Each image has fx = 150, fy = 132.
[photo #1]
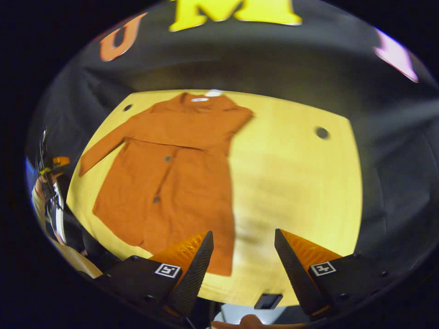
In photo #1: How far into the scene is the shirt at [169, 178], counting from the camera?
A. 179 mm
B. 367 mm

B. 367 mm

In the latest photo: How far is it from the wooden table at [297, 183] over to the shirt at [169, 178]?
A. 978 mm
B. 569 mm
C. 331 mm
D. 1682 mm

C. 331 mm

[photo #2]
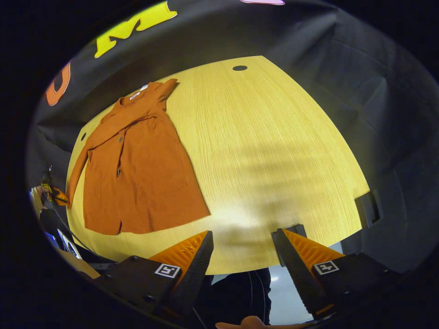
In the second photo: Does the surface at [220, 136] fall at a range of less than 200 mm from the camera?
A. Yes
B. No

B. No

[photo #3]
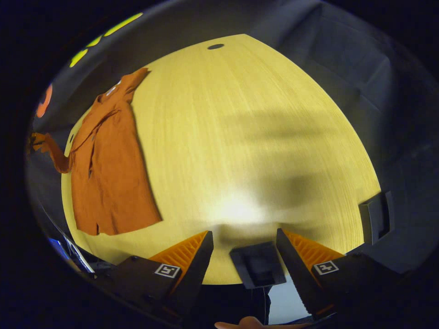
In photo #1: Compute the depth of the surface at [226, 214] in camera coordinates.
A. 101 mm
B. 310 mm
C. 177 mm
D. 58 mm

B. 310 mm

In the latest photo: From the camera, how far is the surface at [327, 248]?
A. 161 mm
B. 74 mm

B. 74 mm

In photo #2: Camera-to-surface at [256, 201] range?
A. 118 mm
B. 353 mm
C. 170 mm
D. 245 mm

D. 245 mm

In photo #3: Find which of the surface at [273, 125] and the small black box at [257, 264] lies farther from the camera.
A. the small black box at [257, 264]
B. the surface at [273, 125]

B. the surface at [273, 125]

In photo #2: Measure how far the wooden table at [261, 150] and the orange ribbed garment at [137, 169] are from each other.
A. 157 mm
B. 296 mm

B. 296 mm

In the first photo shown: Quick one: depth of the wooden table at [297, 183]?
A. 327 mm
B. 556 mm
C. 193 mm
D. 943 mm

A. 327 mm

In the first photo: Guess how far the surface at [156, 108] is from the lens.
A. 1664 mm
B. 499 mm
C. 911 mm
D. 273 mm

B. 499 mm

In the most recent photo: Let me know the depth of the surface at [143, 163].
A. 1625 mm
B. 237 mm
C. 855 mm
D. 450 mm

B. 237 mm

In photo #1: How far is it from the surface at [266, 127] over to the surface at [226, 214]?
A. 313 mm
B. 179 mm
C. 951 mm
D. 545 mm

A. 313 mm

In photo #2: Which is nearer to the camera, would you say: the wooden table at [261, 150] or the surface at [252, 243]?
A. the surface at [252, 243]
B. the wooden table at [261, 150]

A. the surface at [252, 243]

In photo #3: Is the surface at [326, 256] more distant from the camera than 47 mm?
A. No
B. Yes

B. Yes

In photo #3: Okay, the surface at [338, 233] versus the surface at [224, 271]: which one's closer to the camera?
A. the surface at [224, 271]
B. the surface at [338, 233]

B. the surface at [338, 233]

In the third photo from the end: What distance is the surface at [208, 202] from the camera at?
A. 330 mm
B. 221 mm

A. 330 mm

